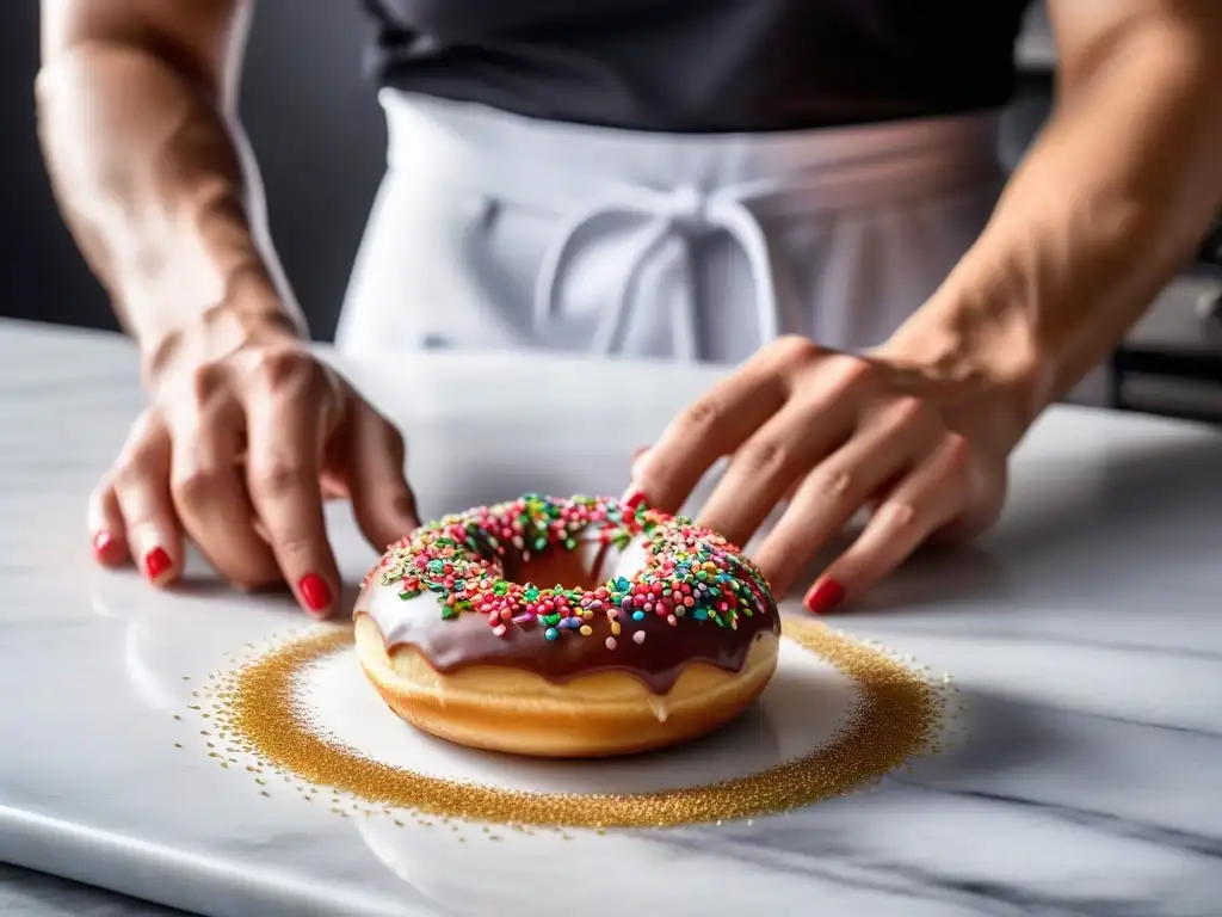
real length of the chocolate glaze seen at (588,650)? (in m) Round it. Return JSON.
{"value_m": 0.11}
At what distance from the camera does the donut seen at (569,638) appear? (in m) Round it. Return JSON.
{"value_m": 0.61}
Give me the longest visible dimension of the donut seen at (569,638). (in m) Round it. Return JSON.
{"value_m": 0.11}
How far back from the lens is the chocolate glaze seen at (588,650)? (in m) Round it. Return JSON.
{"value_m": 0.61}
